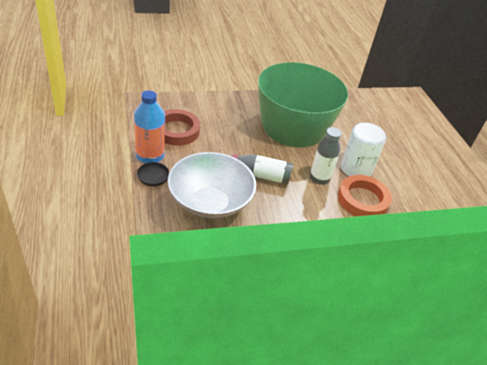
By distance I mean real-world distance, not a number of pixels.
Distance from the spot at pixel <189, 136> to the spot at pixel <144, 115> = 15.3cm
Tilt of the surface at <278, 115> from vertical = 11°
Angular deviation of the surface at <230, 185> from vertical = 55°
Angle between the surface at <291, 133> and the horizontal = 76°
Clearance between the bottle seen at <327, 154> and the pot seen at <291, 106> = 5.8cm
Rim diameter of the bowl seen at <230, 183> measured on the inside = 16.8cm
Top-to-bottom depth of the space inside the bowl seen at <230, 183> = 5.2cm
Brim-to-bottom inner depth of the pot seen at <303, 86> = 11.8cm
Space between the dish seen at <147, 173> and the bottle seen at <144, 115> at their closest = 0.6cm
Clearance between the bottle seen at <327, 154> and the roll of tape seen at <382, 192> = 2.8cm
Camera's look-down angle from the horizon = 43°
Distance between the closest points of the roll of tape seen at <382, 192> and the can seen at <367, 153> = 0.6cm
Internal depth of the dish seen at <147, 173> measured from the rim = 0.8cm
